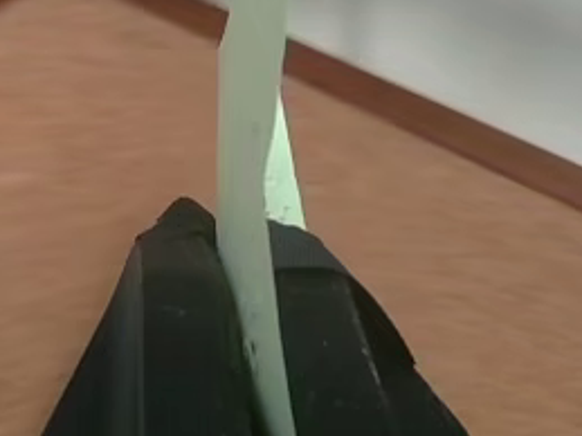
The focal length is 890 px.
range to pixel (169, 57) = 29 cm
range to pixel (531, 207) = 27 cm
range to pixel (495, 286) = 24 cm
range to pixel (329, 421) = 6 cm
